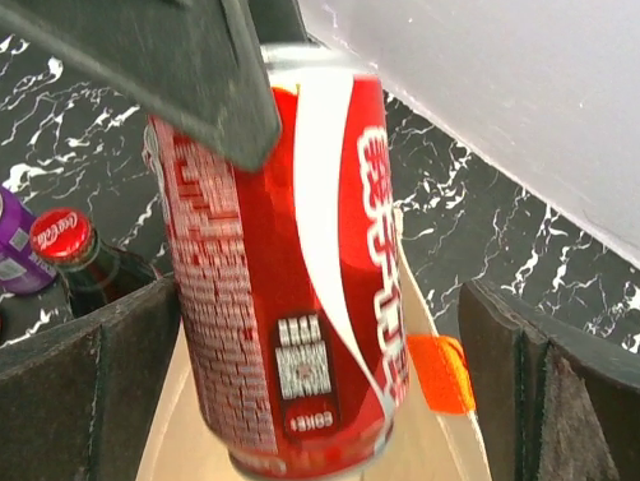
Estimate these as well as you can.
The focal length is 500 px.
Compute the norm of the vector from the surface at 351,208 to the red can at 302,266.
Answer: My estimate is 1.9 centimetres.
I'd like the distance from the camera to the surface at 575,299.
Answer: About 52.3 centimetres from the camera.
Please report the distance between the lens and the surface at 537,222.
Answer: Approximately 55.3 centimetres.
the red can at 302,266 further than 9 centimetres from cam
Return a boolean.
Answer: true
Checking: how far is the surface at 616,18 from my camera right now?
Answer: That's 39.1 centimetres.
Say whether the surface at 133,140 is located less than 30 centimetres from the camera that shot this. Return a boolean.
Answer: false
